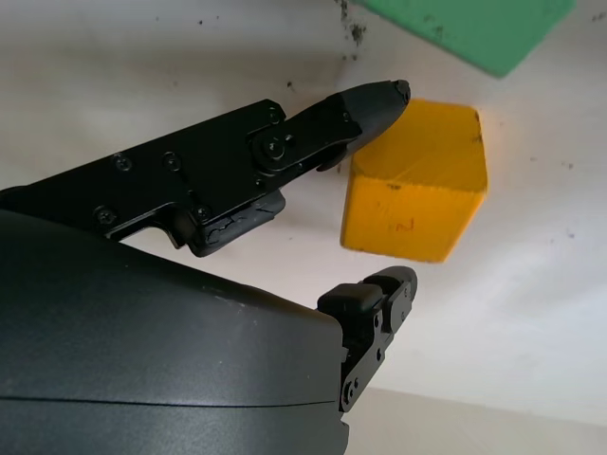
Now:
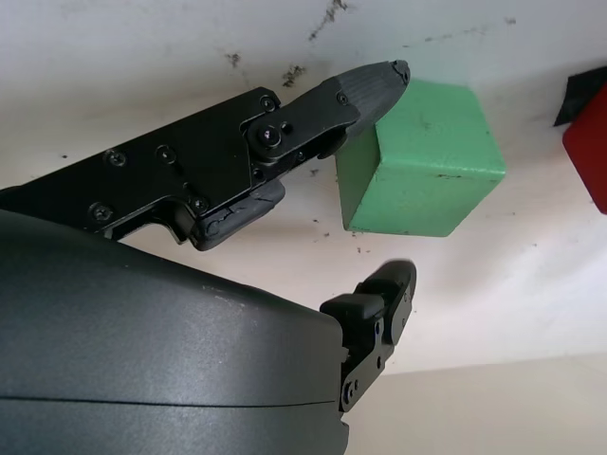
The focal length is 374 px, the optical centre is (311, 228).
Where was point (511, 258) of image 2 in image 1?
[532, 254]
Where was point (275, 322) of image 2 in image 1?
on the gripper
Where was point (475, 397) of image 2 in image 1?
[416, 433]
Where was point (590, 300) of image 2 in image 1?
[590, 352]
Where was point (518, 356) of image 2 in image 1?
[475, 401]
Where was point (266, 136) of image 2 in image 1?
moved
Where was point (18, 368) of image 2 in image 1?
on the gripper
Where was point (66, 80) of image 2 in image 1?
out of view
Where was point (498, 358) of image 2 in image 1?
[453, 397]
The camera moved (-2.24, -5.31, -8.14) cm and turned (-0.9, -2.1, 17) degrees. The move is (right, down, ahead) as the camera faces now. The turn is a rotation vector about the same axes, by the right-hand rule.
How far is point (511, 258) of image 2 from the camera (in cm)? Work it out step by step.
Same point in image 1: (532, 254)
Lens distortion: small
Without the rotation = (532, 254) rotated by (0.9, 2.1, -17) degrees = (548, 179)
Shift in y = 179 - 258 = -79 px
Pixels from centre = 179 - 228 = -49 px
Depth = (focal length · move down - pixels from centre · move ahead) / shift = (374 · (-5.31) - (-49) · (-8.14)) / (-79) = (-1985.94 - 398.86) / (-79) = -2384.8 / (-79) = 30.2 cm
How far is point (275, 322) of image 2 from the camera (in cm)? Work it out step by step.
Same point in image 1: it moves with the camera, so can't triangulate
Depth ≈ 7.8 cm
